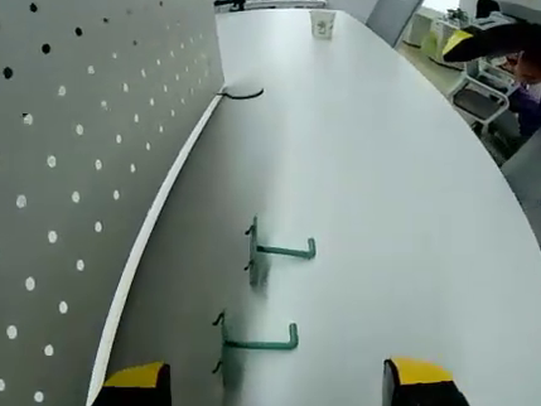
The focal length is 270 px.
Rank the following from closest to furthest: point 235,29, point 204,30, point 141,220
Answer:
point 141,220 < point 204,30 < point 235,29

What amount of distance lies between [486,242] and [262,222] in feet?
0.608

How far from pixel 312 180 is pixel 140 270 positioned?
0.150 meters

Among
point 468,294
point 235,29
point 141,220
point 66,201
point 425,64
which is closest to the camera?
point 66,201

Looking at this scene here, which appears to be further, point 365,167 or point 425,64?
point 425,64

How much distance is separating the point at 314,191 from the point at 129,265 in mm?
151

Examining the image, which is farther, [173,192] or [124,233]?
[173,192]

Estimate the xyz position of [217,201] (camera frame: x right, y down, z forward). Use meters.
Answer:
(-0.042, -0.002, 0.209)

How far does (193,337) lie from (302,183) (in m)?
0.142

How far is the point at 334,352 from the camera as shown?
12.5 cm

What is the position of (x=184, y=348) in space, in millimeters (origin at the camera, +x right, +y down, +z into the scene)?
(-50, 82, 130)

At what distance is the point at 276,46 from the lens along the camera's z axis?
21.94 inches

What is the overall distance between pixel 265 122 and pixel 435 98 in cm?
29.2

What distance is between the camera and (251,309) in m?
0.146

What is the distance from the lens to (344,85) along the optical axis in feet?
1.200

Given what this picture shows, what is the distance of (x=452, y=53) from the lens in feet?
0.550

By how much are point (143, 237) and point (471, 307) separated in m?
0.241

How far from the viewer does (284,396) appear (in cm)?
11.0

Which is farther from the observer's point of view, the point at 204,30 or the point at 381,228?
the point at 204,30

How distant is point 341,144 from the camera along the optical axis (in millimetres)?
254

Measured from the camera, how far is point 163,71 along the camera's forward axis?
7.61 inches

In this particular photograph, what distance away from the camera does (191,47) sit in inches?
9.35

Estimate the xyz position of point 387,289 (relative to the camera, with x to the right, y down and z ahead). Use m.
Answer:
(0.073, 0.052, 0.148)
